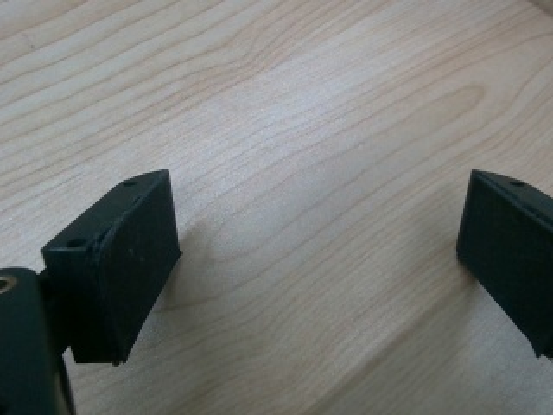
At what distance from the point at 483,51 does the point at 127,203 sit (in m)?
0.129

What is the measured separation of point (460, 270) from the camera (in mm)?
98

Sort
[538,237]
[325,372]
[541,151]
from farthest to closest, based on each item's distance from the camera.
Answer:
[541,151] → [325,372] → [538,237]

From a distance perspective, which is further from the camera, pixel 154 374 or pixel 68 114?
pixel 68 114

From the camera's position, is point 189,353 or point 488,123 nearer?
point 189,353

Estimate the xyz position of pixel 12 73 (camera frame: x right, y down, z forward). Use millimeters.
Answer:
(-88, -45, 130)

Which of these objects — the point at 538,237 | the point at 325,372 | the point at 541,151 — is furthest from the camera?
the point at 541,151

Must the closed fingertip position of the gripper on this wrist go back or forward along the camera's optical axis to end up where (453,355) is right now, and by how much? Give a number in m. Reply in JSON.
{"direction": "back", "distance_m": 0.018}

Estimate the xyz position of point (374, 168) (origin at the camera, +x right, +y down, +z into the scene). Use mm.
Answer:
(29, -12, 111)

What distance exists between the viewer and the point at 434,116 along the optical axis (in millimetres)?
118

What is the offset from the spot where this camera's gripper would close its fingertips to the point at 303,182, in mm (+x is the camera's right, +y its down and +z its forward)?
(-3, -3, 3)

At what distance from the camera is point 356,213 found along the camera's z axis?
0.105 m

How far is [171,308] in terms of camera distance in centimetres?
9.6

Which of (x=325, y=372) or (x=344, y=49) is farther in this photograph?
(x=344, y=49)

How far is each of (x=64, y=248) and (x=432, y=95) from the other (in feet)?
0.372

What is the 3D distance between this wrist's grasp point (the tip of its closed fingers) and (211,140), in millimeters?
36

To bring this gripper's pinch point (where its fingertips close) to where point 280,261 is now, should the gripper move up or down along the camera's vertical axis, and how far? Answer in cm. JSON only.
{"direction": "down", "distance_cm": 1.9}

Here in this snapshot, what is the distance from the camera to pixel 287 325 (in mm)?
93

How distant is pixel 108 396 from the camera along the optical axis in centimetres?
8.8

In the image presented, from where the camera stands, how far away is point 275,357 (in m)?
0.091

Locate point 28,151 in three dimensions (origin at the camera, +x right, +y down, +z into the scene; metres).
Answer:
(-0.075, -0.017, 0.117)

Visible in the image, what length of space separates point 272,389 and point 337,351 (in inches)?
0.70

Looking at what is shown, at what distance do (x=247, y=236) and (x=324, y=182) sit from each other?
2.7 centimetres

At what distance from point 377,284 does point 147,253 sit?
0.057m

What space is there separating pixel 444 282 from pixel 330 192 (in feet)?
0.129

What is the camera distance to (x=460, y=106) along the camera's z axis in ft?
0.393

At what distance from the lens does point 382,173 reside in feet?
0.361
